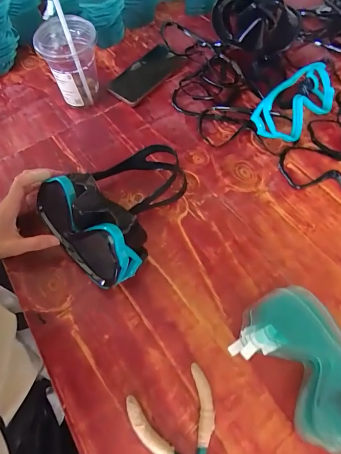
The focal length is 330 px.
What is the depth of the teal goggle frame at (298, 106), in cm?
53.9
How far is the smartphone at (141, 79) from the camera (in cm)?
61.3
